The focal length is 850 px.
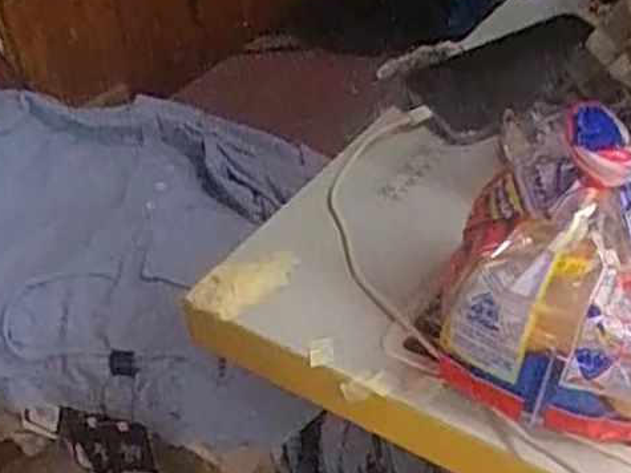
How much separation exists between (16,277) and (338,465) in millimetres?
401

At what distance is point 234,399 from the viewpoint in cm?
75.3

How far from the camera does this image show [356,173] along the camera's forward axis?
21.88 inches

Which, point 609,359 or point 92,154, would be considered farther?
point 92,154

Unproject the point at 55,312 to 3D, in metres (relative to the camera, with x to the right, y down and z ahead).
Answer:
(-0.238, 0.070, 0.784)

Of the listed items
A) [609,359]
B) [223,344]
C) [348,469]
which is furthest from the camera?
[348,469]

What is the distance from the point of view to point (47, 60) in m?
0.978

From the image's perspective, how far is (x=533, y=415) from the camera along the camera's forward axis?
0.392 meters

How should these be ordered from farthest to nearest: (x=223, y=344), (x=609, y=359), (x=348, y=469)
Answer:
(x=348, y=469), (x=223, y=344), (x=609, y=359)

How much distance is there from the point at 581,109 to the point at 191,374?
485mm

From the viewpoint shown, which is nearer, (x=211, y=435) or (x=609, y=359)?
(x=609, y=359)

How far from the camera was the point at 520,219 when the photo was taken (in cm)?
40.0

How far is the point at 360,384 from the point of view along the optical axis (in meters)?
0.428

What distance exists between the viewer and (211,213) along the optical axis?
0.813 m

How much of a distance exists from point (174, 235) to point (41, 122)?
180 mm

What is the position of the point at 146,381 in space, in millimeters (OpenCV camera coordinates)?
(-151, 130, 762)

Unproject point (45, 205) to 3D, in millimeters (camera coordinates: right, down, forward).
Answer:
(-254, -29, 809)

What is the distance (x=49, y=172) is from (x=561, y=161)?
0.569 m

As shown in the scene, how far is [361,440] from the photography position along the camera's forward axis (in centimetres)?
91.7

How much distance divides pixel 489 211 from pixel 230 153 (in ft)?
1.490

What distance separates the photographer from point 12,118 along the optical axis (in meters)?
0.842

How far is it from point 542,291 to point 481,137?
0.228 m

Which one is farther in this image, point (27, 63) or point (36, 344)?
point (27, 63)
